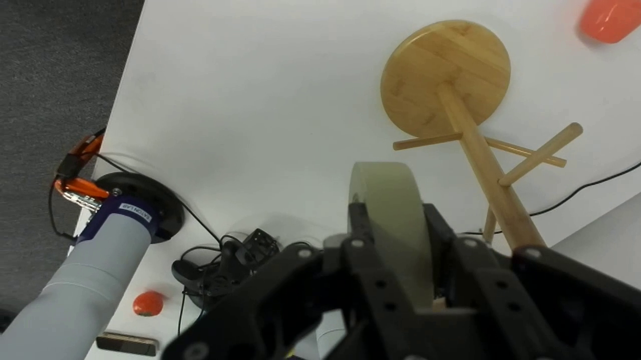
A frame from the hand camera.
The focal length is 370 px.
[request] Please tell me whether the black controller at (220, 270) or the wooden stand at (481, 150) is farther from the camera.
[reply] The black controller
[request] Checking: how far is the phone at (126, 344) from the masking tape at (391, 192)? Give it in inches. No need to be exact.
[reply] 39 inches
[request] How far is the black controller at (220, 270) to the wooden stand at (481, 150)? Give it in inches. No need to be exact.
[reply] 20 inches
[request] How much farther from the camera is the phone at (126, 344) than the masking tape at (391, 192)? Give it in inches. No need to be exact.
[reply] 30 inches
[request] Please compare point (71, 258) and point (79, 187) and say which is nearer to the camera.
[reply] Point (71, 258)
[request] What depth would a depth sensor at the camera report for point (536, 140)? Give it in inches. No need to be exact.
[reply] 21 inches
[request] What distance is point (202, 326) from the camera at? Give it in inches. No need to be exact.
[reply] 4 inches
